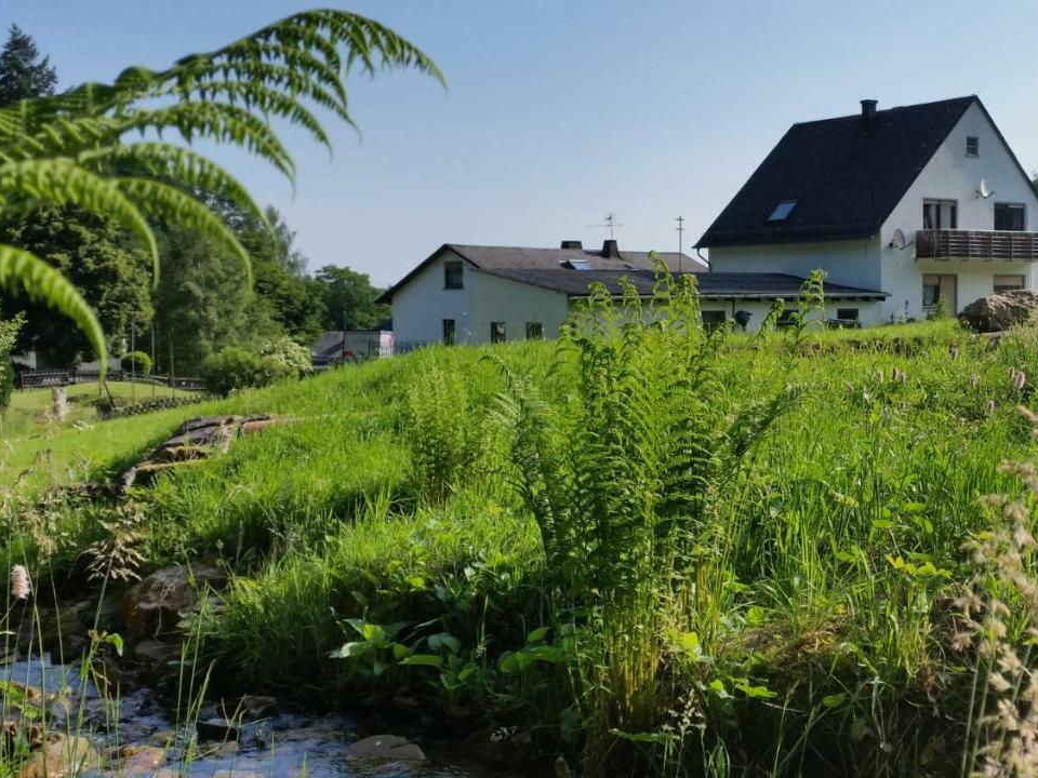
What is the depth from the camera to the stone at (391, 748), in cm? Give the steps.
Opposite edges: (347, 751), (424, 753)
True size across the line of sight ≈ 31.8 cm
Apparent size = √((424 − 347)² + (753 − 751)²) = 77 px
Focal length ≈ 1010 px
Depth = focal length × true size / apparent size = 1010 × 31.8 / 77 = 417.1 cm
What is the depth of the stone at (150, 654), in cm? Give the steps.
Opposite edges: (132, 647), (175, 657)
True size across the line of sight ≈ 24.7 cm
Apparent size = √((175 − 132)² + (657 − 647)²) = 44 px
Depth = focal length × true size / apparent size = 1010 × 24.7 / 44 = 567.0 cm
